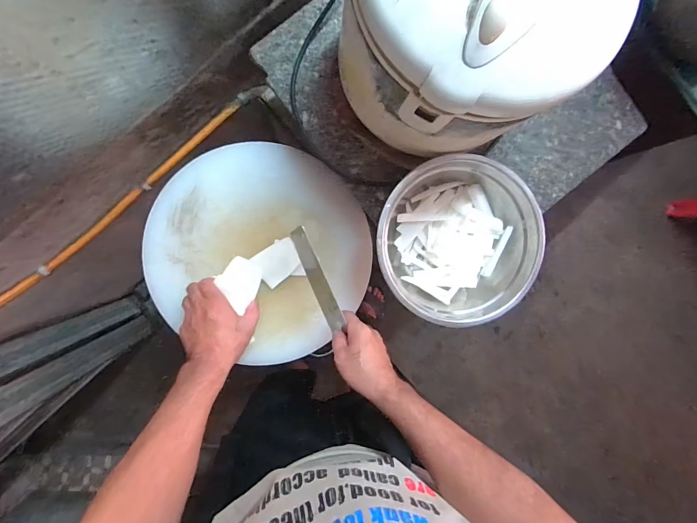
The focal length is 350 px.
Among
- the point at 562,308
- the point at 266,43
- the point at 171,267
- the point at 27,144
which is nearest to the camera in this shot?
the point at 27,144

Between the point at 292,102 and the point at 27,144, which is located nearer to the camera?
the point at 27,144

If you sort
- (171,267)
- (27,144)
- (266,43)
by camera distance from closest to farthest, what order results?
(27,144)
(266,43)
(171,267)

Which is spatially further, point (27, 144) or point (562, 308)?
point (562, 308)

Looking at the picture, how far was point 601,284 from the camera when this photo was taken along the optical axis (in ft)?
5.017

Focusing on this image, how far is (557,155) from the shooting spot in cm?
57.8

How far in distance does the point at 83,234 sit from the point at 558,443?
183.9cm

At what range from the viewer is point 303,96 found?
523 mm

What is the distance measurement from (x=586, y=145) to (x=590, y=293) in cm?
120.5

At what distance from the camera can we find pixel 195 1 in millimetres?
427

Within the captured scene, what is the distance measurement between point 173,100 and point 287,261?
0.296 m

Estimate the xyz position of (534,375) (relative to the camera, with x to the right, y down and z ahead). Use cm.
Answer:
(76.0, 46.4, 144.8)

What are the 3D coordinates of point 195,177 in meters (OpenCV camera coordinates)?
(-0.245, -0.135, 0.566)

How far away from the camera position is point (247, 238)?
60.4 centimetres

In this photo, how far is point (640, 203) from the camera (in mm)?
1591

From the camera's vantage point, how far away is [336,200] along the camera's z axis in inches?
23.40

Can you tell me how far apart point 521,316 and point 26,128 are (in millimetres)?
1476

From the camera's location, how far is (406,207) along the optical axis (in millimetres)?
535

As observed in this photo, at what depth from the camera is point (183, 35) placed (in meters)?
0.450

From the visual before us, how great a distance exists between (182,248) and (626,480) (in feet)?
6.481

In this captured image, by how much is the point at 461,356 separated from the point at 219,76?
1237 mm

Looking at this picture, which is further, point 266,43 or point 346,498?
point 266,43

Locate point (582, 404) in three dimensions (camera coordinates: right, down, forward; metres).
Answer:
(0.970, 0.593, 1.472)
